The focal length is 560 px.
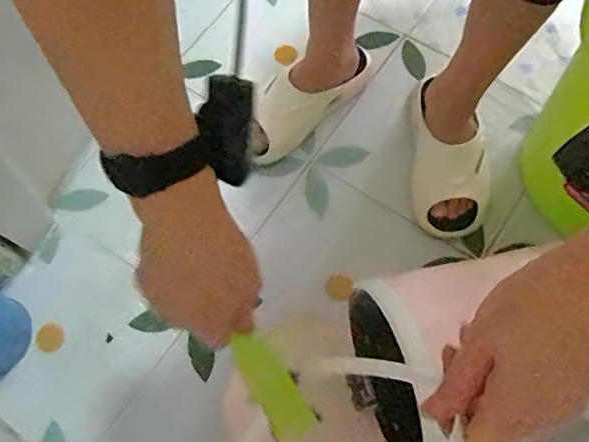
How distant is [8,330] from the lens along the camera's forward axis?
73.1 centimetres

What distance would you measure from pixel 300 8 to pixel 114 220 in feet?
1.77

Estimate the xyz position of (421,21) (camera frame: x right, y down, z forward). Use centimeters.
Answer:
(22.3, -35.2, 100.1)

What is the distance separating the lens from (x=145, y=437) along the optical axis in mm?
735

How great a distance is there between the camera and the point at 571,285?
0.992 ft

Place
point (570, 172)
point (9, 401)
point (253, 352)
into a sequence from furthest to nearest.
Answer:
point (9, 401), point (253, 352), point (570, 172)

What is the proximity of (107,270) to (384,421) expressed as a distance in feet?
1.45

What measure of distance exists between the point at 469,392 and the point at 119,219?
2.131 ft

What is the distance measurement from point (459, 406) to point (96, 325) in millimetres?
588

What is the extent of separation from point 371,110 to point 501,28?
0.27 meters

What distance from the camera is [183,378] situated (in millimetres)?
772

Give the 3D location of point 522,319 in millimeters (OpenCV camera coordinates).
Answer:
(124, 54, 313)

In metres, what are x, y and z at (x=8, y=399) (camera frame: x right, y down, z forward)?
(-0.379, 0.237, 0.716)

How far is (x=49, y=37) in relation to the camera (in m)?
0.28

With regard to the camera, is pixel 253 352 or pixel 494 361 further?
pixel 253 352

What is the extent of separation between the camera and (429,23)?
99.9 cm

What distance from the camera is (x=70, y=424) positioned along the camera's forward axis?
0.71 m

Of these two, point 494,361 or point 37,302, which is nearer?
point 494,361

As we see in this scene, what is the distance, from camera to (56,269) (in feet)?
2.64

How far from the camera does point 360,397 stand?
0.73 meters

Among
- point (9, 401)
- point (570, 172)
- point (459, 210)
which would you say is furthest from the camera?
point (459, 210)

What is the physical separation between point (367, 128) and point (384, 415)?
45.2 centimetres

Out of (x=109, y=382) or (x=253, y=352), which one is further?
(x=109, y=382)
